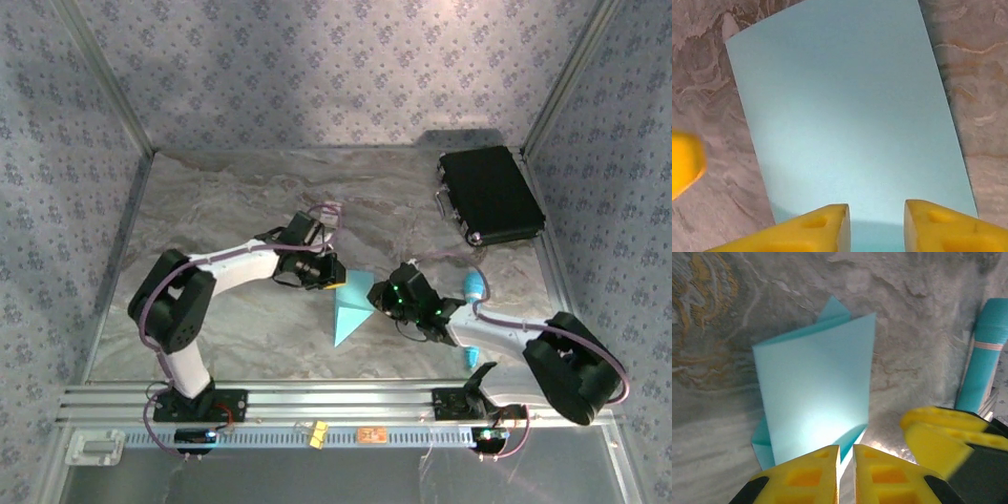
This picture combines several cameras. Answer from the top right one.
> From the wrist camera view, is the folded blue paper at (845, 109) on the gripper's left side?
Yep.
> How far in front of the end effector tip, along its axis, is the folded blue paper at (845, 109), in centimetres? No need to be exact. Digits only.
6
